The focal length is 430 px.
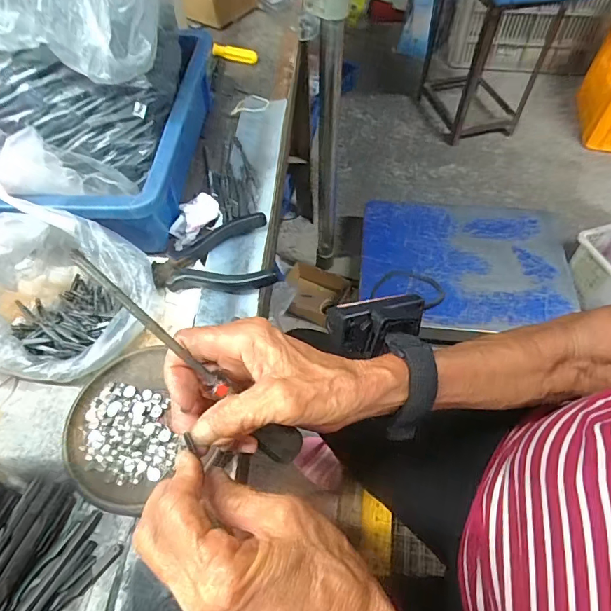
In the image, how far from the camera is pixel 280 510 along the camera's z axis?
195 mm

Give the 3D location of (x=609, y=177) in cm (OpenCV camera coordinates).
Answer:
(100.0, -42.0, 140.1)

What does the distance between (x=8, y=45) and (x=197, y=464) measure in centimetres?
34.5

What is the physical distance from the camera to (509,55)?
1.682 m

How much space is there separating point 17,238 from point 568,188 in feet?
5.032

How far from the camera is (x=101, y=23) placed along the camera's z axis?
0.318m

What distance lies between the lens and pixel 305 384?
0.223 meters

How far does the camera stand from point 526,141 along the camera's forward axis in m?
1.479

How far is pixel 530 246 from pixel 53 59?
1055 millimetres

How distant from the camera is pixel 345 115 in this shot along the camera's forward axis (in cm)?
160.8

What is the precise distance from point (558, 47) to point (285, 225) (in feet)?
4.021

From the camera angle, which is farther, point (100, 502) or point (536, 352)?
point (536, 352)

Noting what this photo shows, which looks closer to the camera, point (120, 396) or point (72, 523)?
point (72, 523)

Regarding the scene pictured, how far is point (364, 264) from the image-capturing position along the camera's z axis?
105.5cm

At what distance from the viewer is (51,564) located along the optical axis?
257 mm

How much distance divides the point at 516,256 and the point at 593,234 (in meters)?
0.183

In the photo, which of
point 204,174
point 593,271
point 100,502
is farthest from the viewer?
point 593,271

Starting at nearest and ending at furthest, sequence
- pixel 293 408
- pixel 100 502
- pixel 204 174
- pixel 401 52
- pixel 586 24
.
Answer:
pixel 293 408 → pixel 100 502 → pixel 204 174 → pixel 586 24 → pixel 401 52

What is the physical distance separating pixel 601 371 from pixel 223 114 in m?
0.477

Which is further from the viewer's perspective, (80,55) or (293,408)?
(80,55)

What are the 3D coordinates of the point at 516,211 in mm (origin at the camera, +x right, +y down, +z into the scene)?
(570, -253, 1154)

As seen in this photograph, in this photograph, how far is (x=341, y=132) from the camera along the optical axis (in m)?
1.541

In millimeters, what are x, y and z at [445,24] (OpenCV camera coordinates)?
(561, -1124, 1705)
